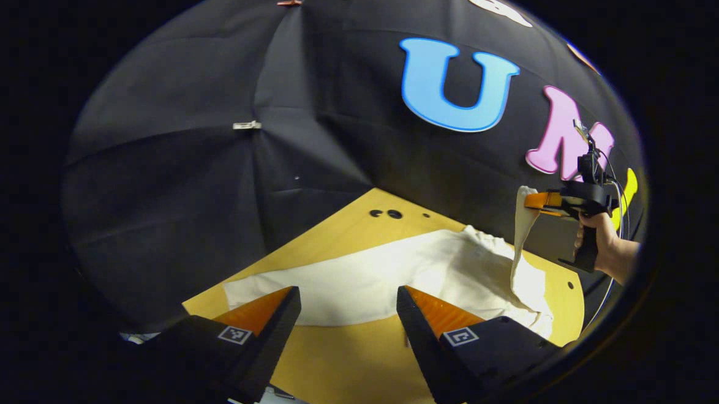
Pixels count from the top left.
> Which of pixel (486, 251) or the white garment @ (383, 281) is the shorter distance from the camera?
The white garment @ (383, 281) is closer to the camera.
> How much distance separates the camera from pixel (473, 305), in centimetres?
It's 32 centimetres away.
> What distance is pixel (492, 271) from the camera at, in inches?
That's 17 inches.
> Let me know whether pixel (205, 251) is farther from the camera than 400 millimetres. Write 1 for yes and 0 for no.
1
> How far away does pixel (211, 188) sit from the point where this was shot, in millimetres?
The camera is 517 millimetres from pixel (211, 188).
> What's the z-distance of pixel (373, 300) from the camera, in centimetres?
Somewhere near 33 centimetres.
